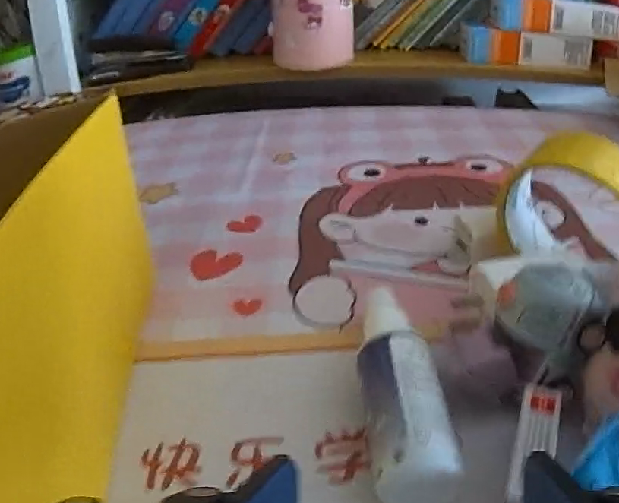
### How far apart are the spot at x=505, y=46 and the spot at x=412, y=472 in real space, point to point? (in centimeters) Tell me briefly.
Approximately 51.3cm.

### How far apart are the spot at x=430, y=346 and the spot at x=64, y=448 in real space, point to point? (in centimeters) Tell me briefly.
Approximately 17.4cm.

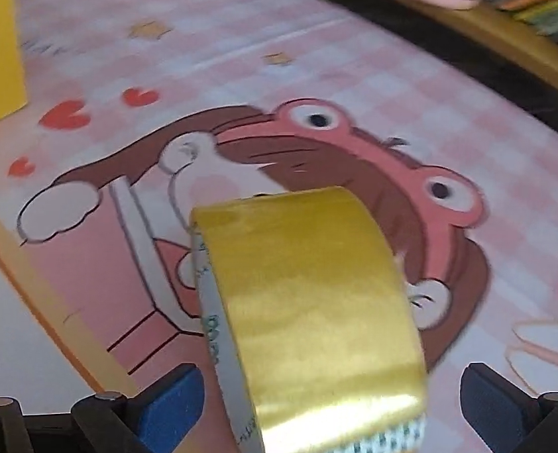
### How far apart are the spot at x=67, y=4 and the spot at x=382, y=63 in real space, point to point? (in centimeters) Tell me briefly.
Approximately 28.7cm.

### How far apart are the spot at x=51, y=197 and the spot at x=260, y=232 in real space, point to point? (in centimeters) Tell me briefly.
Approximately 15.7cm.

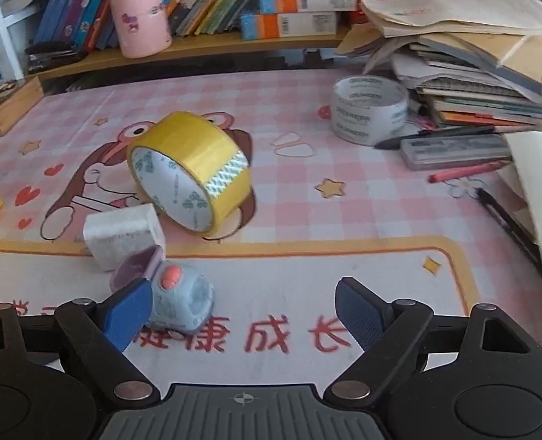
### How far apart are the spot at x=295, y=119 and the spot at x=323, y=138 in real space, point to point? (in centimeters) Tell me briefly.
Approximately 5.1cm.

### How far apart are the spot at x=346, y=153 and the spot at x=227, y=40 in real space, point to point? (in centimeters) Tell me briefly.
Approximately 31.8cm.

